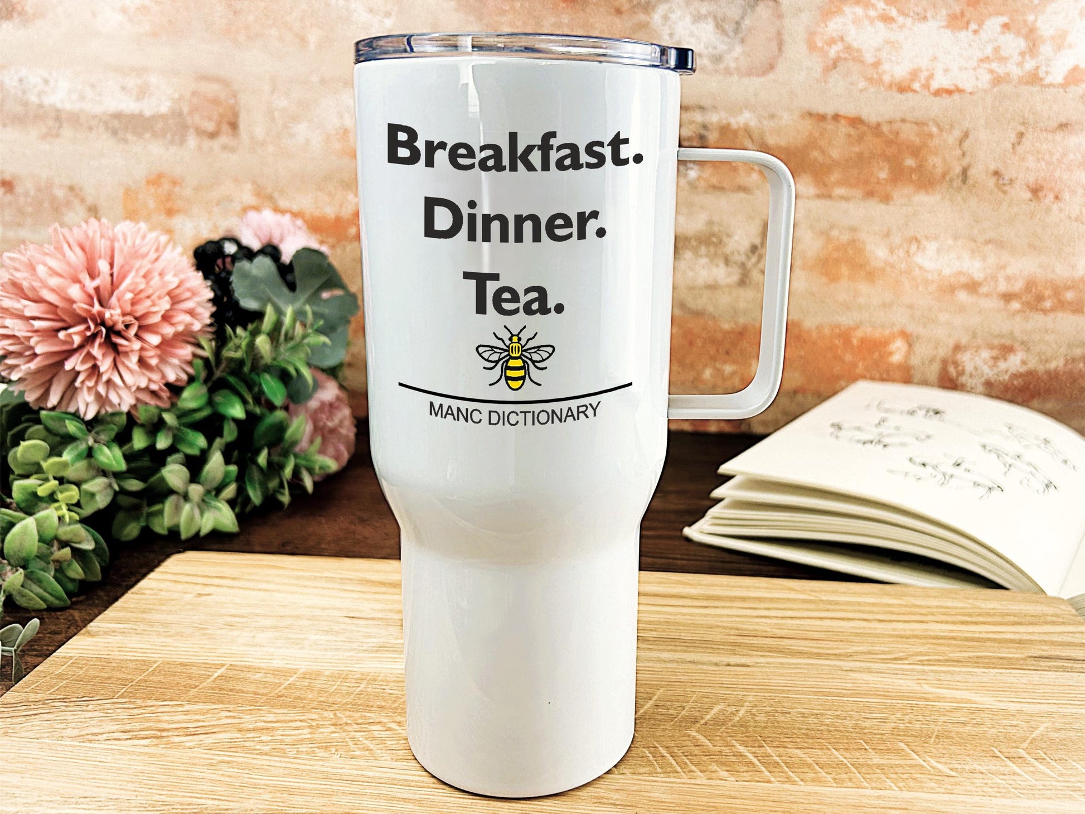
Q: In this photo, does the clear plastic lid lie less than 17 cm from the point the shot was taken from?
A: Nope.
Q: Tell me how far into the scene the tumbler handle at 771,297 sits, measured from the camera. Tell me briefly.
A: 45.6 cm, roughly.
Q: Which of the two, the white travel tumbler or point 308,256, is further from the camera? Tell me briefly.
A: Looks like point 308,256.
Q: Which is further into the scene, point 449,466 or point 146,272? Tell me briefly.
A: I think point 146,272.
